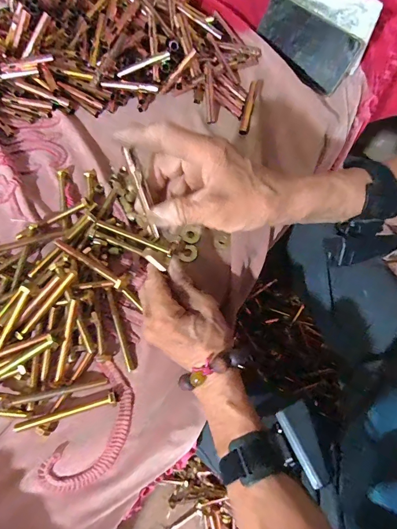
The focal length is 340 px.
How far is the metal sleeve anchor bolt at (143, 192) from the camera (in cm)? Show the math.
Opposite edges: (127, 147), (157, 239)
Real size ≈ 8.5 cm
Apparent size = √((157 - 127)² + (239 - 147)²) = 97 px
Depth = focal length · real size / apparent size = 340 · 8.5 / 97 = 29.8 cm
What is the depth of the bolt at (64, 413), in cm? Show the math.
Opposite edges: (13, 427), (116, 396)
Real size ≈ 11.5 cm
Apparent size = √((116 - 13)² + (427 - 396)²) = 108 px
Depth = focal length · real size / apparent size = 340 · 11.5 / 108 = 36.2 cm
